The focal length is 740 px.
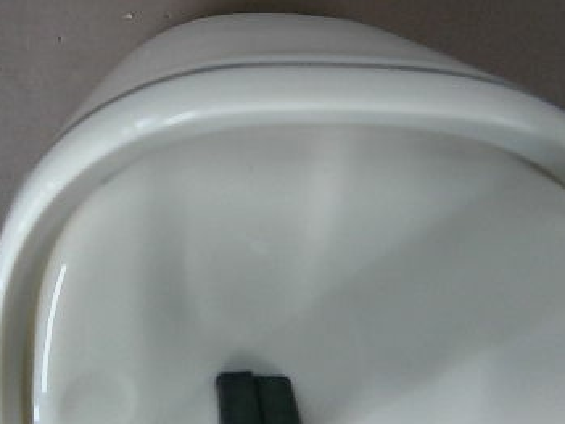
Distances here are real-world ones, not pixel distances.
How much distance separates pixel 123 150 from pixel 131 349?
0.045 meters

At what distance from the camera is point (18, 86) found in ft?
0.814

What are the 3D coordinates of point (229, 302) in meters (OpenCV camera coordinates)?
(-0.011, 0.018, 0.150)

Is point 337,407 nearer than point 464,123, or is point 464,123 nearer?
point 464,123

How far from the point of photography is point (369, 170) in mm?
140

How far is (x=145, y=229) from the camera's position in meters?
0.142

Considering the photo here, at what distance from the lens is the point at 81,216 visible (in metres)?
0.139

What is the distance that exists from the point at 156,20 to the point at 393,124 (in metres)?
0.136

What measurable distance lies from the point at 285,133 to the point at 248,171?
0.010m

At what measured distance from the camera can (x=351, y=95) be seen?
0.128 m

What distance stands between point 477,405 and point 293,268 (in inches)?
1.94

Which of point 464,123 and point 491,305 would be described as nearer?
point 464,123

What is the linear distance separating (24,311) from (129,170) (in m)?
0.037

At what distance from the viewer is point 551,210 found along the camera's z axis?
5.73 inches

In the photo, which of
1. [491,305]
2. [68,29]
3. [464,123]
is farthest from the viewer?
[68,29]

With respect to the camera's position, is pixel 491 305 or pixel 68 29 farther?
pixel 68 29

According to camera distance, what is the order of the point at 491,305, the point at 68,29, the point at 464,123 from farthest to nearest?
1. the point at 68,29
2. the point at 491,305
3. the point at 464,123

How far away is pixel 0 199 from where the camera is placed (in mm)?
263

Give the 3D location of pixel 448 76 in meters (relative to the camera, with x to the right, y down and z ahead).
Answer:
(0.029, -0.024, 0.132)

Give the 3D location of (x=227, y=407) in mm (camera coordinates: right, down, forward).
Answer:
(-11, 37, 145)

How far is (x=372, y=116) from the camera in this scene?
0.130 m

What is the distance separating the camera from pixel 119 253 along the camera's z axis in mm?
143
